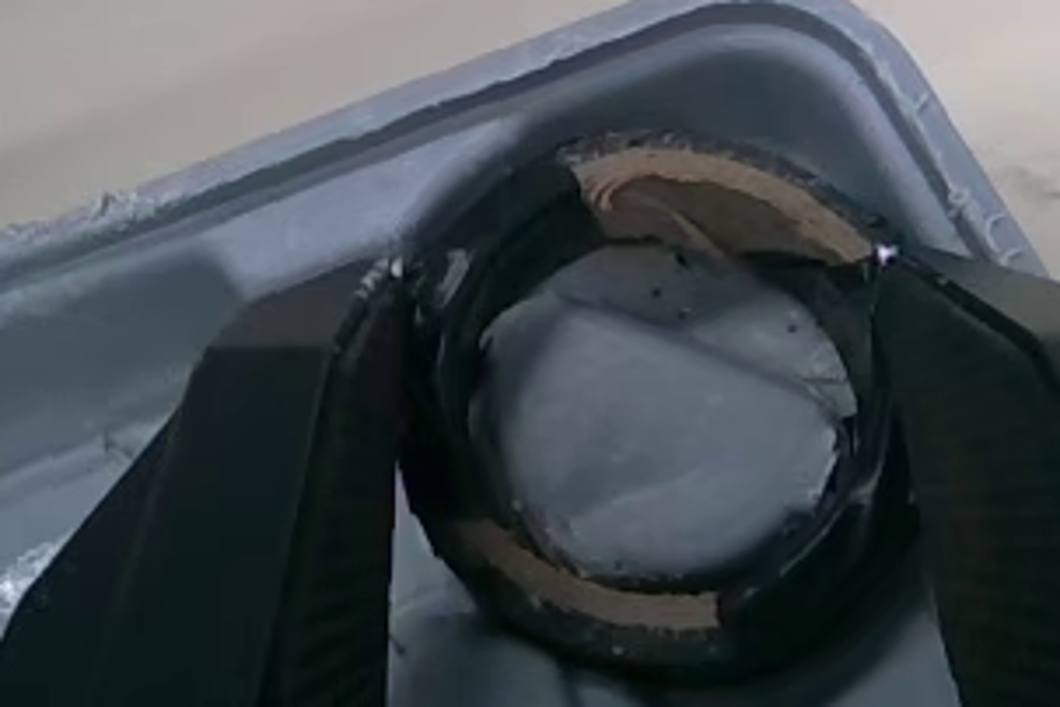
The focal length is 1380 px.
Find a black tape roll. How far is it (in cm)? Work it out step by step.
Position in the image: (746, 208)
Endpoints: (657, 134), (657, 677)
Apparent size = 677 - 134 = 543 px
Real size ≈ 4.3 cm
Depth = focal length · real size / apparent size = 1380 · 4.3 / 543 = 10.9 cm
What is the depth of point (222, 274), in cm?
12.1
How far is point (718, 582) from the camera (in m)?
0.103
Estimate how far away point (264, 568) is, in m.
0.067
